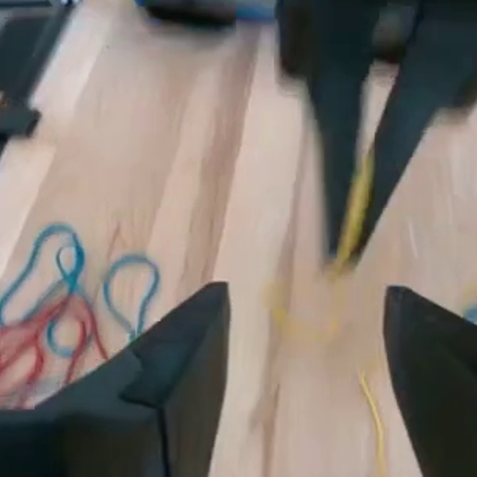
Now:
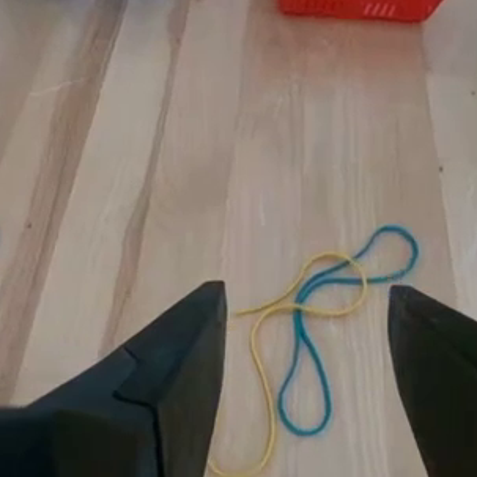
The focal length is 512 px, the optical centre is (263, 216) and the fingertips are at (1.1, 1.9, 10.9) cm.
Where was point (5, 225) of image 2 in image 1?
[166, 268]
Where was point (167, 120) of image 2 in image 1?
[307, 157]
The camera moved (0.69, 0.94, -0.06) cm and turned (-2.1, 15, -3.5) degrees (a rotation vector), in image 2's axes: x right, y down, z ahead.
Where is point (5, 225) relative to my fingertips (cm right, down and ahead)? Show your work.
Match in image 1: (166, 268)
Lens distortion: small
Corrected for the turn = (166, 268) rotated by (2.1, -15, 3.5) degrees = (14, 242)
Parallax in y = 242 - 225 = 17 px
Pixels from centre = 242 - 216 = 26 px
Depth = (focal length × move down - pixels from centre × move ahead) / parallax = (512 × 0.94 - 26 × (-0.06)) / 17 = (481.28 - (-1.56)) / 17 = 482.84 / 17 = 28.4 cm
Right of the camera = (x - centre x) × depth / focal length = (5 - 263) × 28.4 / 512 = -14.3 cm
Down from the camera = (y - centre y) × depth / focal length = (225 - 216) × 28.4 / 512 = 0.5 cm
Offset = (right, down, depth) - fingertips = (-14.3, 0.5, 28.4) - (1.1, 1.9, 10.9) = (-15.4, -1.4, 17.5) cm
Would closing now pinch that exact spot? no
